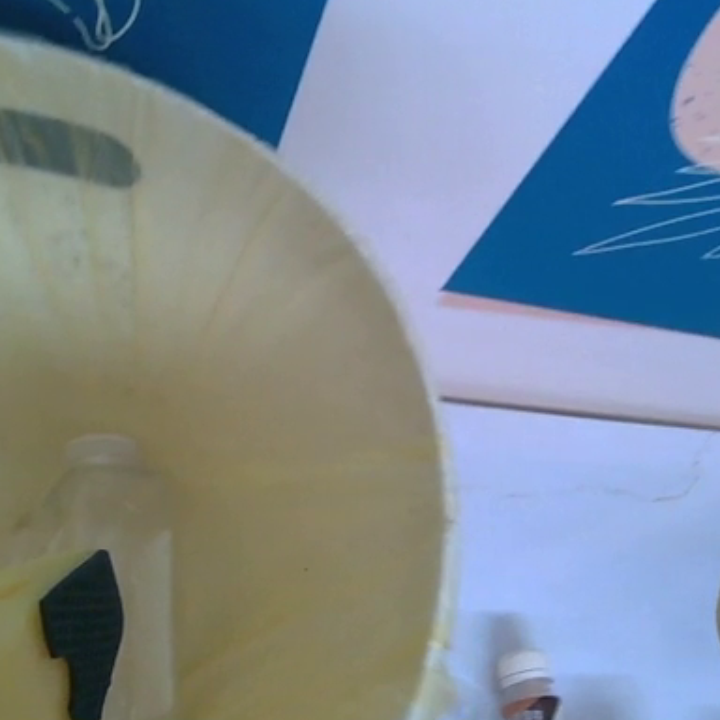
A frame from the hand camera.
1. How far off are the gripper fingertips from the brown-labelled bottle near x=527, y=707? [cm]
41.1
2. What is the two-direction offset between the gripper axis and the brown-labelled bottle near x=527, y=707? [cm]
7.0 to the right, then 33.6 down
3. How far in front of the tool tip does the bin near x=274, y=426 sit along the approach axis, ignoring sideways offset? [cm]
17.1
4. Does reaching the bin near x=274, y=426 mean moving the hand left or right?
left
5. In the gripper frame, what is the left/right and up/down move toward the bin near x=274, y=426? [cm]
5.4 to the left, then 9.4 down
